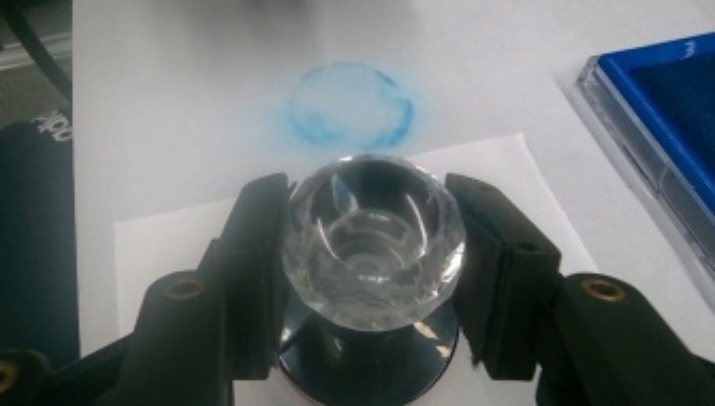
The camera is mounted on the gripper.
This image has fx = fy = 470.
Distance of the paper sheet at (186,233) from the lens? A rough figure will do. The paper sheet at (186,233) is at a depth of 15 cm.
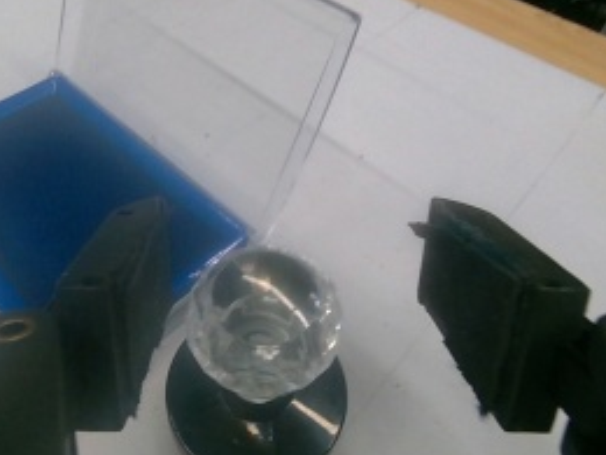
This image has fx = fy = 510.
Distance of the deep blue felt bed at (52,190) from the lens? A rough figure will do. The deep blue felt bed at (52,190) is at a depth of 19 cm.
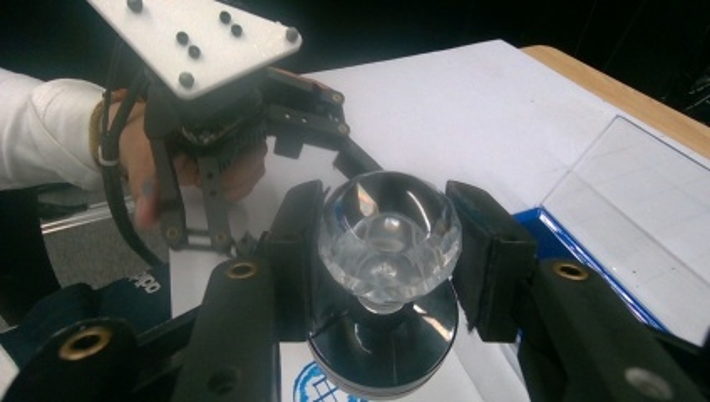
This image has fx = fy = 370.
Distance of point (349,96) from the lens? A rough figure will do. Point (349,96) is at a depth of 44 cm.
